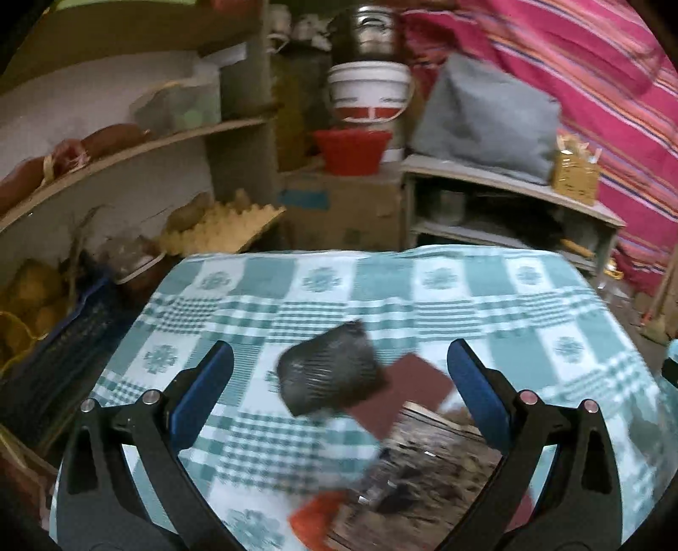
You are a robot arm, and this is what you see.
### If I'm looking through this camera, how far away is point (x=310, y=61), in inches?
30.1

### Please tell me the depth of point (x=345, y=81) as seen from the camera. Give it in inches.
27.9

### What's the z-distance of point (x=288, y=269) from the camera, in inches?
14.0

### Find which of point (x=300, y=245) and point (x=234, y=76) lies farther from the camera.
point (x=300, y=245)

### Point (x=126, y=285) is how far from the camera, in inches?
14.2

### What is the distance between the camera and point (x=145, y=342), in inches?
9.8

